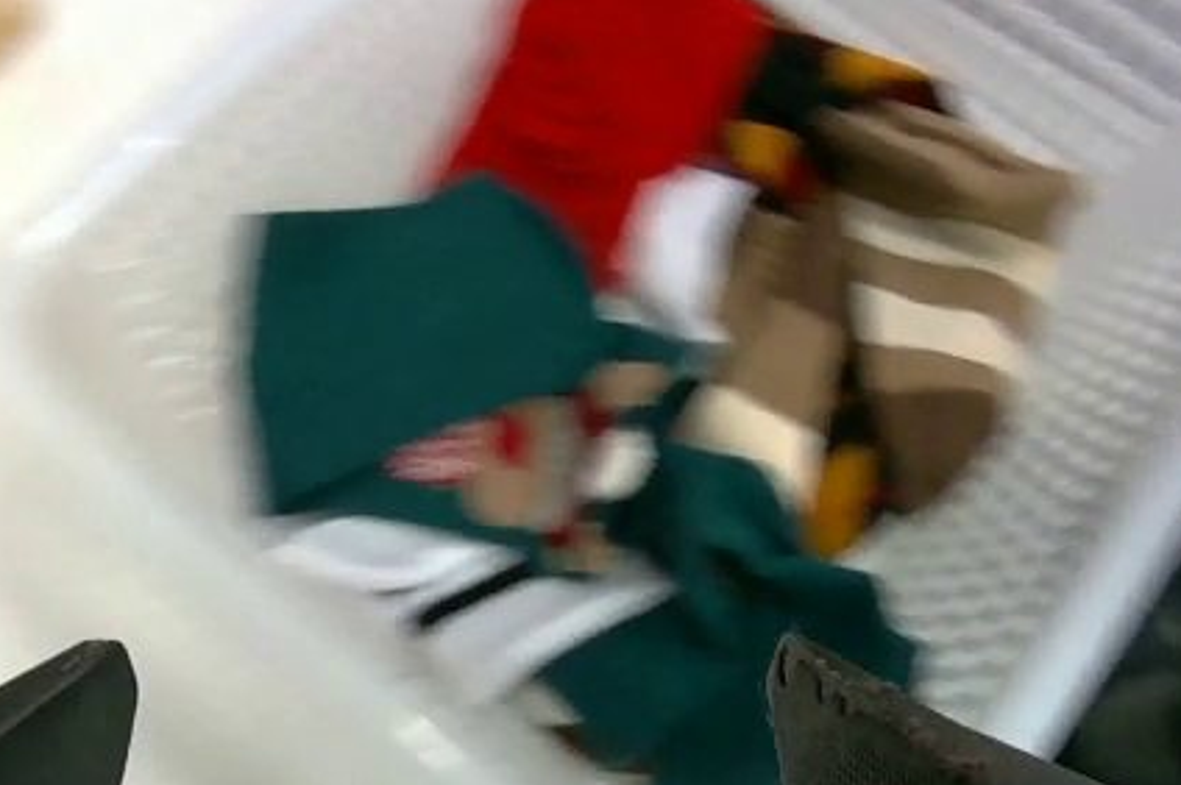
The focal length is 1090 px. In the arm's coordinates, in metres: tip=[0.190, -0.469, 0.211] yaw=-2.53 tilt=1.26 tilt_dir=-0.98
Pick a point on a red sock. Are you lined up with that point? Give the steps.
Red sock: pixel (636, 45)
Going straight down, the gripper lands at: (410, 773)
Error right in the picture ≈ 0.071 m
Error up in the picture ≈ 0.235 m
Picture right, in the arm's axes = (cos(yaw), sin(yaw)) = (cos(-2.53), sin(-2.53)) = (-0.819, -0.574)
Picture up, in the arm's axes = (-sin(yaw), cos(yaw)) = (0.574, -0.819)
Move = error right * picture right + error up * picture up = 0.071 * (-0.819, -0.574) + 0.235 * (0.574, -0.819) = (0.077, -0.233) m
New position = tip + move = (0.190, -0.469) + (0.077, -0.233) = (0.267, -0.702) m
Distance to move = sqrt(0.077^2 + (-0.233)^2) = 0.245 m
Lined up (within 0.02 m)? 0.245 >= 0.02, so no
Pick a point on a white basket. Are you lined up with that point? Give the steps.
White basket: pixel (1107, 40)
Going straight down, the gripper lands at: (410, 773)
Error right in the picture ≈ 0.225 m
Error up in the picture ≈ 0.242 m
Picture right, in the arm's axes = (cos(yaw), sin(yaw)) = (cos(-2.53), sin(-2.53)) = (-0.819, -0.574)
Picture up, in the arm's axes = (-sin(yaw), cos(yaw)) = (0.574, -0.819)
Move = error right * picture right + error up * picture up = 0.225 * (-0.819, -0.574) + 0.242 * (0.574, -0.819) = (-0.045, -0.327) m
New position = tip + move = (0.190, -0.469) + (-0.045, -0.327) = (0.145, -0.796) m
Distance to move = sqrt((-0.045)^2 + (-0.327)^2) = 0.330 m
Lined up (within 0.02 m)? 0.330 >= 0.02, so no
